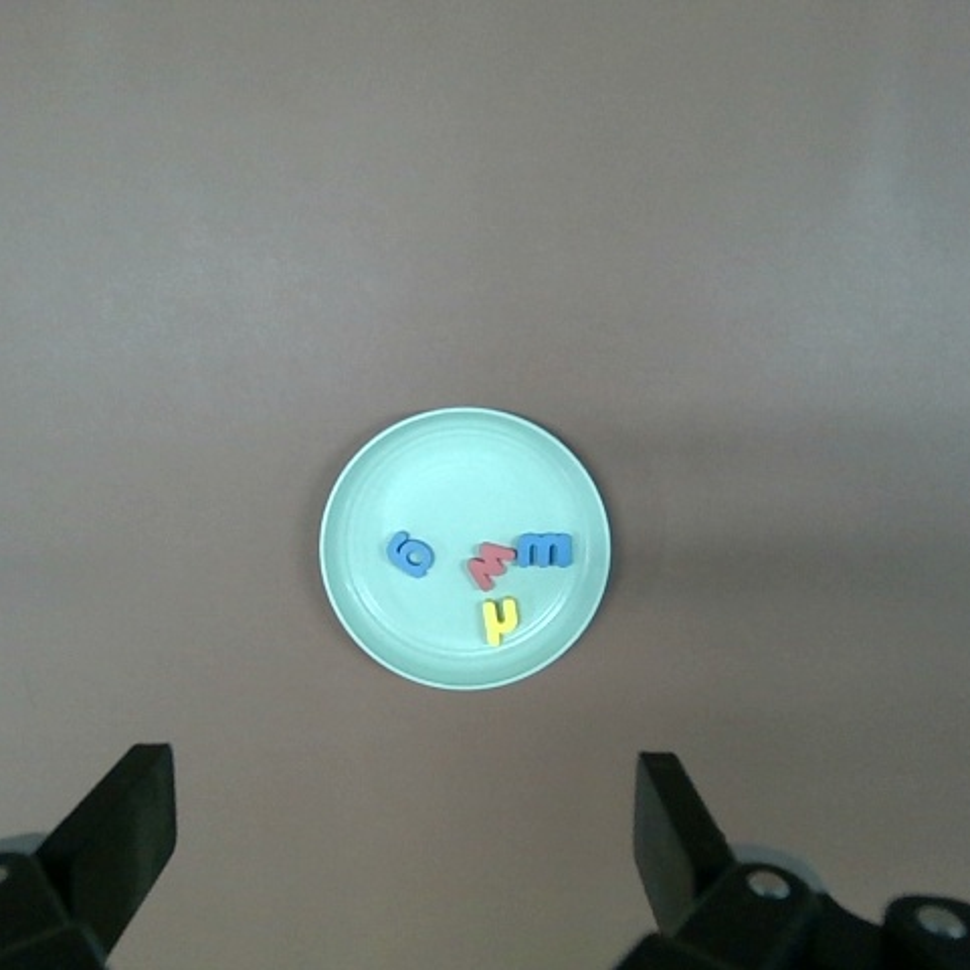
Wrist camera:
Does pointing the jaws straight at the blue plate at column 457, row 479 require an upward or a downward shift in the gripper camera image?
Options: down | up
up
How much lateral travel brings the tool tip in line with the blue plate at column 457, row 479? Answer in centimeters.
1.0 cm right
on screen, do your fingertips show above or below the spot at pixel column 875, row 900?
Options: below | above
above
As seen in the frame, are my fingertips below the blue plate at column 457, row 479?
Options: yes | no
yes
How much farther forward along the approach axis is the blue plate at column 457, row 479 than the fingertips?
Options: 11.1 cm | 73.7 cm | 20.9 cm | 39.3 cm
39.3 cm
